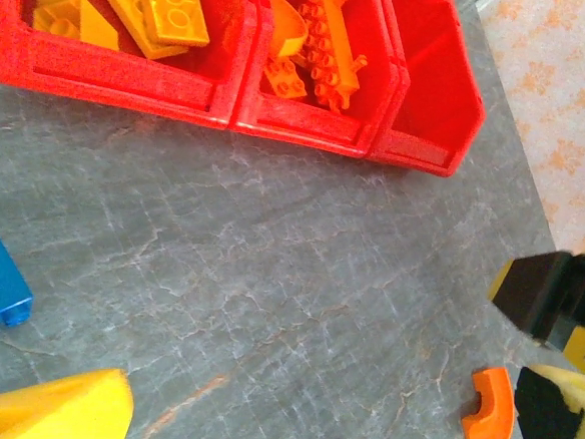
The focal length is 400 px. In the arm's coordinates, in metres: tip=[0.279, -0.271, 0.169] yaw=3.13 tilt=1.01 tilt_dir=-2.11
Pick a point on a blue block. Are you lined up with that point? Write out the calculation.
Blue block: pixel (16, 298)
Going straight down, the gripper lands at: (142, 392)
Error right in the image ≈ -0.064 m
Error up in the image ≈ 0.036 m
Image right, in the arm's axes = (cos(yaw), sin(yaw)) = (cos(3.13), sin(3.13)) = (-1.000, 0.012)
Image up, in the arm's axes = (-sin(yaw), cos(yaw)) = (-0.012, -1.000)
Move = error right × image right + error up × image up = -0.064 × (-1.000, 0.012) + 0.036 × (-0.012, -1.000) = (0.064, -0.037) m
New position = tip + move = (0.279, -0.271) + (0.064, -0.037) = (0.343, -0.308) m
Length of the move = √(0.064² + (-0.037)²) = 0.074 m
Lined up (within 0.02 m)? 0.074 ≥ 0.02, so no
